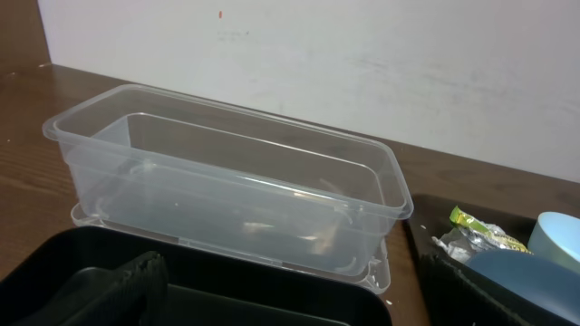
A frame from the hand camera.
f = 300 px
Aligning the TCP with the small light-blue bowl seen at 555,239 requires a shift to the right.
In the gripper's forward direction, the gap from the tips to the small light-blue bowl seen at 555,239 measures 8 inches.
